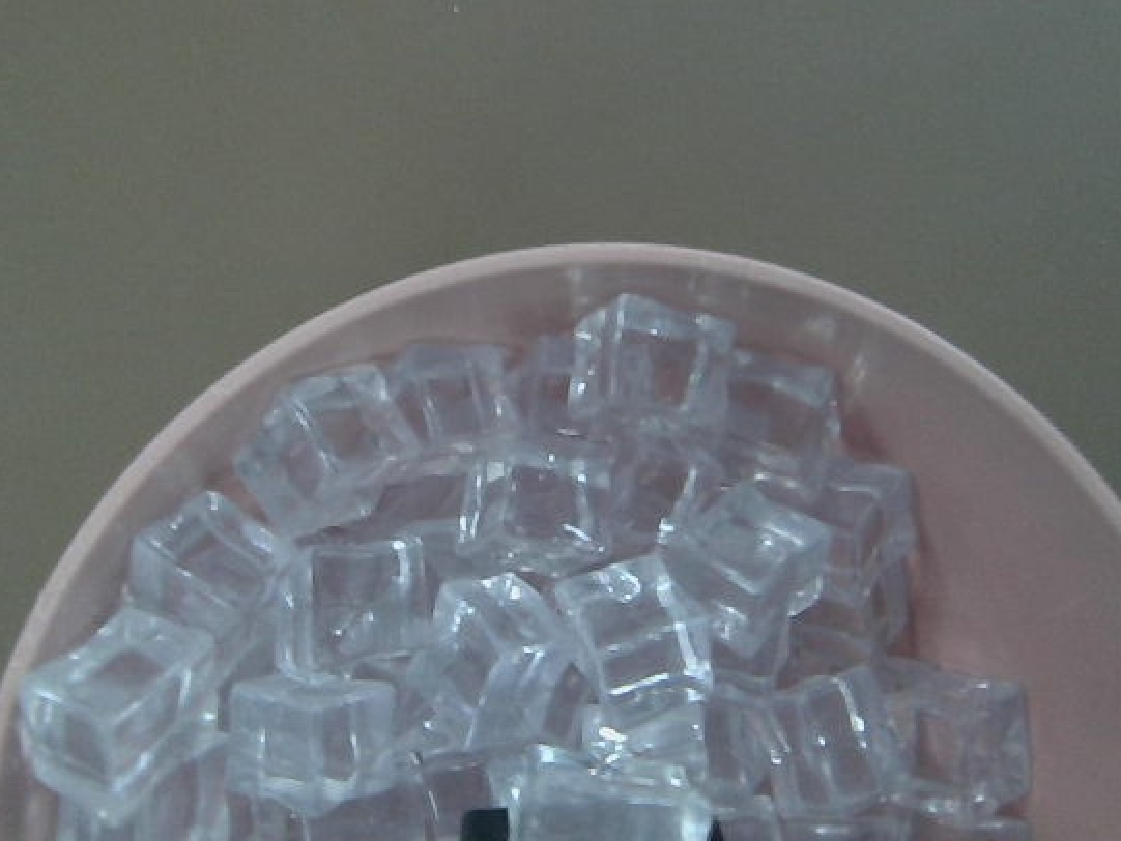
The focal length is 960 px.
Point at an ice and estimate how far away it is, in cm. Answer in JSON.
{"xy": [115, 711], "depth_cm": 15.5}
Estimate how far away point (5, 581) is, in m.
0.244
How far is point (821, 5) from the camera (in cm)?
26.7
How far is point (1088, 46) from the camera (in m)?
0.268
